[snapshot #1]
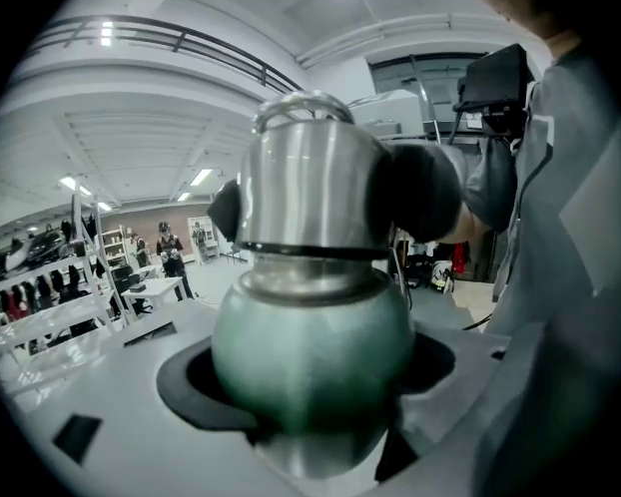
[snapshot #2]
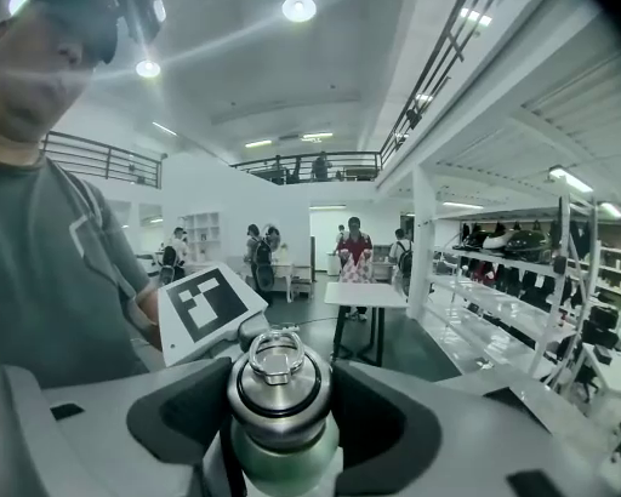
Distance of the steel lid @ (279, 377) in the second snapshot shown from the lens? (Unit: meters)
approx. 0.07 metres

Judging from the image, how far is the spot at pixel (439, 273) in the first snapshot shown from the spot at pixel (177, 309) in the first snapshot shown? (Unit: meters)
approx. 3.04 metres

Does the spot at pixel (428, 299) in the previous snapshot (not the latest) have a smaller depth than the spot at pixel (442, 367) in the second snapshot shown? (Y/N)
N

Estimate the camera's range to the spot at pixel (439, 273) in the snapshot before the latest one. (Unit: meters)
approx. 1.89 metres

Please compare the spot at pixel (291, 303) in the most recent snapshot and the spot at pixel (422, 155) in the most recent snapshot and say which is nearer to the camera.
the spot at pixel (422, 155) in the most recent snapshot

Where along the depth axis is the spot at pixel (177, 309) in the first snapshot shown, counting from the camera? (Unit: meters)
approx. 0.70 metres

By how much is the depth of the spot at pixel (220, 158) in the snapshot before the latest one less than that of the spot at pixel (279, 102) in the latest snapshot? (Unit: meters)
2.18 metres

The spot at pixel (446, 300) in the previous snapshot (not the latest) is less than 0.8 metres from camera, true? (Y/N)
N

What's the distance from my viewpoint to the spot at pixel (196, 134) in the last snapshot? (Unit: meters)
approx. 5.54 metres

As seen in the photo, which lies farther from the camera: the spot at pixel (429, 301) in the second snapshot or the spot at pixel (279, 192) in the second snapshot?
the spot at pixel (279, 192) in the second snapshot

